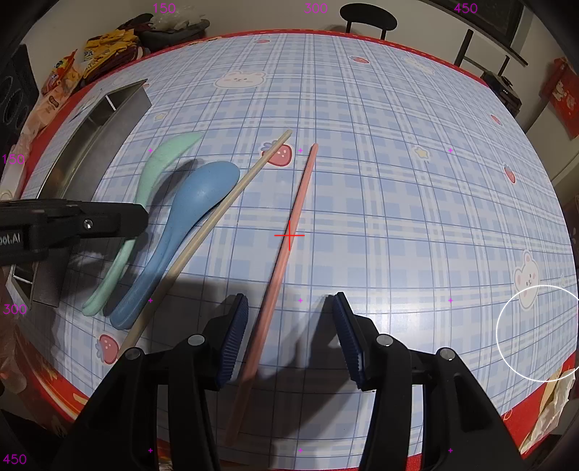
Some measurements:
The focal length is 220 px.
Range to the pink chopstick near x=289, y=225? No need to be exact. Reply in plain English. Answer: Looks like 0.14 m.
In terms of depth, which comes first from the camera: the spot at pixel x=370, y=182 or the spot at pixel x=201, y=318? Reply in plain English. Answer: Looks like the spot at pixel x=201, y=318.
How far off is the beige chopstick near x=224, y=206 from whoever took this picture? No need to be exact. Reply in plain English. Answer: 0.15 m or so.
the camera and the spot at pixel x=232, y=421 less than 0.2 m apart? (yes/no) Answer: yes
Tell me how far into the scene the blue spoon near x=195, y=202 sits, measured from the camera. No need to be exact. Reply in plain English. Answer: Depth: 0.14 m.
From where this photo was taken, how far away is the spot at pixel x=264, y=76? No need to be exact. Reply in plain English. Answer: Estimated at 0.22 m.
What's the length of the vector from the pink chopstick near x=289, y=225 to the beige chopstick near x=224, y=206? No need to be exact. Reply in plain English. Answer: It comes to 0.05 m.
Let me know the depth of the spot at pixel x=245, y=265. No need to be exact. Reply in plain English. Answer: Close to 0.14 m.
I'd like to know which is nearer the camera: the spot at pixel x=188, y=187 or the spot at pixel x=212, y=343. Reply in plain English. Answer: The spot at pixel x=212, y=343 is nearer the lens.
